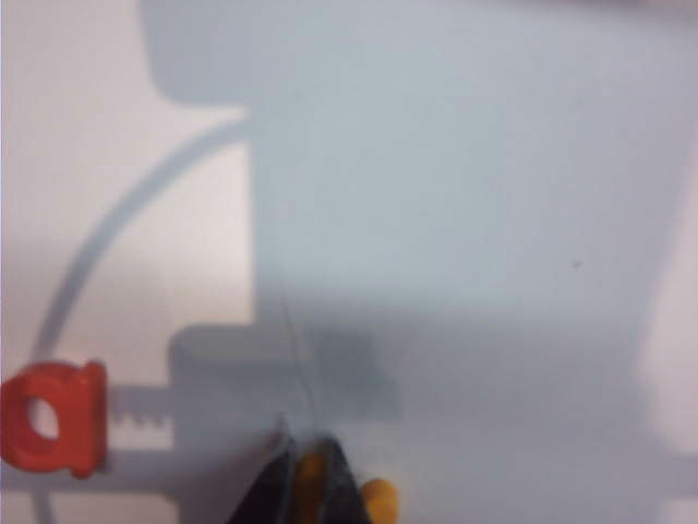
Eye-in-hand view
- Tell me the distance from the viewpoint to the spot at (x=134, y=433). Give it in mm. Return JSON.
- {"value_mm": 103}
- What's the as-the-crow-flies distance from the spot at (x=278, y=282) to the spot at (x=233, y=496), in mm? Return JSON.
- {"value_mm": 49}
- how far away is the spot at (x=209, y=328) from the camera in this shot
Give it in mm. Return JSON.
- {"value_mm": 98}
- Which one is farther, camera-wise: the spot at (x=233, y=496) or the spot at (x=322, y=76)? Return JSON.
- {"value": "spot at (x=233, y=496)"}
